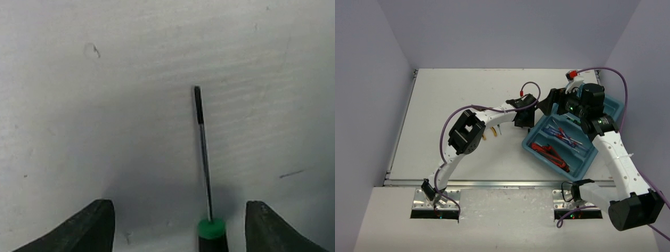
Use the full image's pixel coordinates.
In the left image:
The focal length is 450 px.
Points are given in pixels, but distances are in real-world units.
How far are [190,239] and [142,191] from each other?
0.027m

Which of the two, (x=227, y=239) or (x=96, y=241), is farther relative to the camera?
(x=227, y=239)

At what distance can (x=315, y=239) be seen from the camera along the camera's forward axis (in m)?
0.168

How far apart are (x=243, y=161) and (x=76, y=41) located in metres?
0.066

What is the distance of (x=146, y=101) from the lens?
0.449ft

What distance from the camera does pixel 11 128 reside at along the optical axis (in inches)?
5.21

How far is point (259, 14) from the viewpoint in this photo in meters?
0.134

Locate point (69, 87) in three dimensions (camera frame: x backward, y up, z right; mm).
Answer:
(-131, 11, -28)

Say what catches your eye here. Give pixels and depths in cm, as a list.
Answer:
- table [0, 17]: 12.2 cm

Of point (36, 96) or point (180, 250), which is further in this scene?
point (180, 250)

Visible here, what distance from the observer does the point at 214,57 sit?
0.136 metres

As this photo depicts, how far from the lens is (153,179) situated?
0.146 meters

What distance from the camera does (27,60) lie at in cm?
12.7

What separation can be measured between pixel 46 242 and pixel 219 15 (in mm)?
79

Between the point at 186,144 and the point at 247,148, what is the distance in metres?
0.022

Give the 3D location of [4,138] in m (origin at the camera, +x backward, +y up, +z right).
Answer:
(-0.133, -0.004, -0.047)

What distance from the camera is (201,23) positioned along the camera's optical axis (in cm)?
13.2
